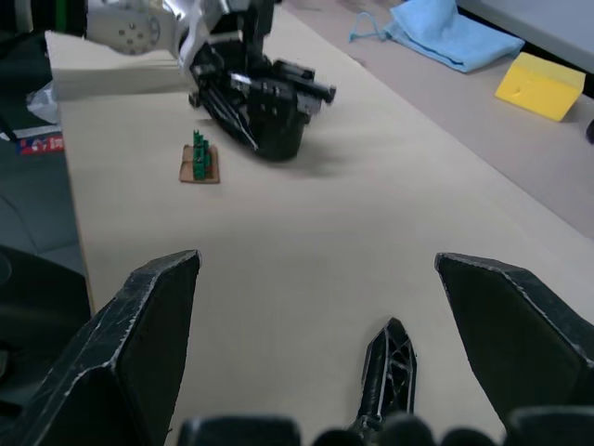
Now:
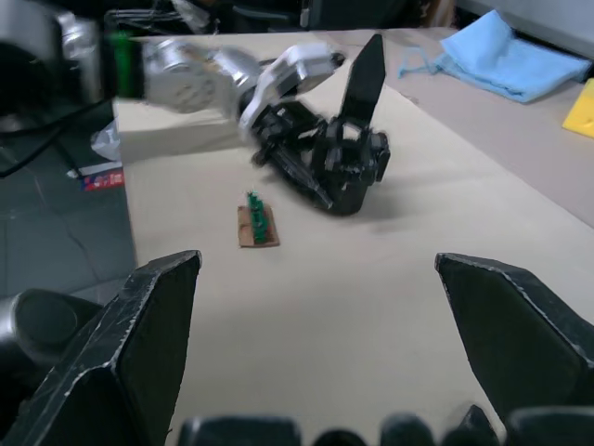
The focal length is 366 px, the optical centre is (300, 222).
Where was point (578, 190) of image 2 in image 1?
[502, 147]
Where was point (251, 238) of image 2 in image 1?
[191, 173]
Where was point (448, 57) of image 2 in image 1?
[397, 25]
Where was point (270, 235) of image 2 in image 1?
[211, 173]
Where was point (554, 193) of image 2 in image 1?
[481, 149]
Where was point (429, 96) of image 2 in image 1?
[376, 60]
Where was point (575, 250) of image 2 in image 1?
[493, 196]
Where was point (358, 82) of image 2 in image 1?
moved
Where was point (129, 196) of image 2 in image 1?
[65, 133]
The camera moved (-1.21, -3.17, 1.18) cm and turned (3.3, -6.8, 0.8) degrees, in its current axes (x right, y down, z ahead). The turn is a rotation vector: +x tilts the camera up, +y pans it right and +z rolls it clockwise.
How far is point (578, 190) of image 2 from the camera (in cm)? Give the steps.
Same point in image 1: (502, 147)
Lens distortion: small
With the camera's turn undone = (502, 147) rotated by (-3.3, 6.8, -0.8) degrees = (559, 161)
Shift in y = 161 - 190 = -29 px
Pixels from centre = 161 - 222 = -61 px
Depth = (focal length × move down - pixels from centre × move ahead) / shift = (366 × (-3.17) - (-61) × 1.18) / (-29) = (-1160.22 - (-71.98)) / (-29) = -1088.24 / (-29) = 37.5 cm
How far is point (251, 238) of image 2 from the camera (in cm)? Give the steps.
Same point in image 1: (191, 173)
Lens distortion: small
With the camera's turn undone = (191, 173) rotated by (-3.3, 6.8, -0.8) degrees = (237, 197)
Shift in y = 197 - 238 = -41 px
Pixels from centre = 197 - 222 = -25 px
Depth = (focal length × move down - pixels from centre × move ahead) / shift = (366 × (-3.17) - (-25) × 1.18) / (-41) = (-1160.22 - (-29.5)) / (-41) = -1130.72 / (-41) = 27.6 cm
